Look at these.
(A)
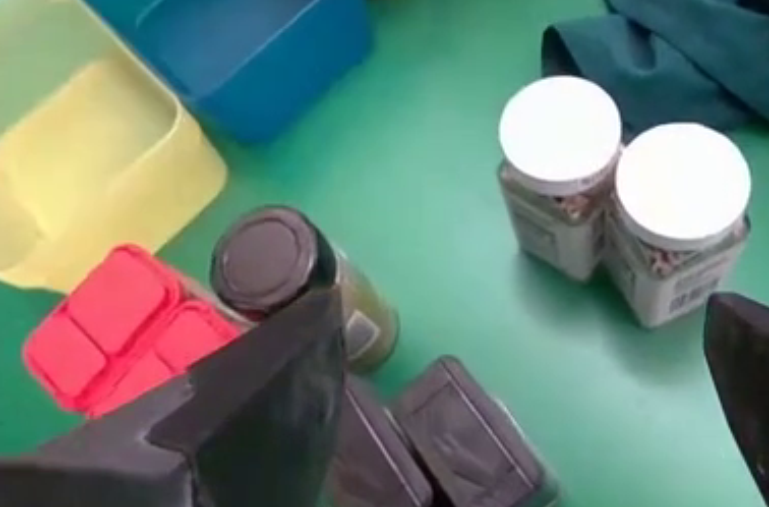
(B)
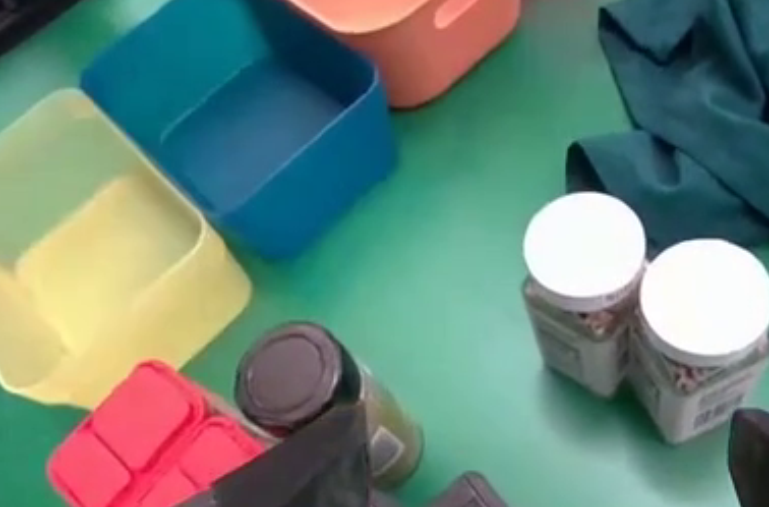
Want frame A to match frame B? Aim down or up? up
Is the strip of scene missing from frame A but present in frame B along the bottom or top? top
